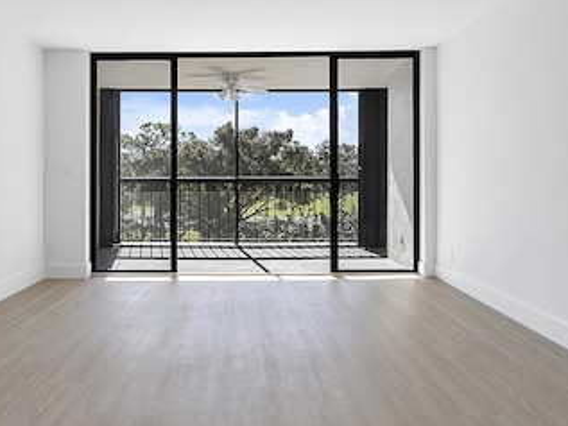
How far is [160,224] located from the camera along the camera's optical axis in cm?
773

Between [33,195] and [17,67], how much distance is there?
4.12ft

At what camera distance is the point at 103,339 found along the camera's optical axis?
13.6 feet

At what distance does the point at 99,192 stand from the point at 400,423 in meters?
4.94

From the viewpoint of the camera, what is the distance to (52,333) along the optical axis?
429 cm

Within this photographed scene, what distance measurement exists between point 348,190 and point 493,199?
222 centimetres

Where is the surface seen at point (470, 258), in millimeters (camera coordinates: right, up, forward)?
(1619, -388, 5867)

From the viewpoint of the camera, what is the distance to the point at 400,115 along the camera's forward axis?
7.08 m

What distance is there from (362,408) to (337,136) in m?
4.10

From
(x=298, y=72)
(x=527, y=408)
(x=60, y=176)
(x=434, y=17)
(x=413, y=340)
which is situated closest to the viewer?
(x=527, y=408)

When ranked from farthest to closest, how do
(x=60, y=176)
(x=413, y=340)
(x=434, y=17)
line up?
(x=60, y=176) > (x=434, y=17) > (x=413, y=340)

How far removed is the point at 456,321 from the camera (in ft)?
15.9

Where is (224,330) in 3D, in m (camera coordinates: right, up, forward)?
(-0.41, -0.79, 4.47)

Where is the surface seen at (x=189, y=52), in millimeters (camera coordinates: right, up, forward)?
(-976, 1646, 6499)

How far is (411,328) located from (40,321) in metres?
2.63

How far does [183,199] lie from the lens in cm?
835

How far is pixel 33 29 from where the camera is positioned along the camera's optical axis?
18.0 ft

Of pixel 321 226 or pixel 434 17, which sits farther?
pixel 321 226

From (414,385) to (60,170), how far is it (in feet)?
14.5

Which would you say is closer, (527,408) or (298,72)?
(527,408)

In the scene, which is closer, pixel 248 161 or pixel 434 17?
pixel 434 17

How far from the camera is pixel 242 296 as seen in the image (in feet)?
18.7

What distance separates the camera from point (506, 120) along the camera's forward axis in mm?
5014
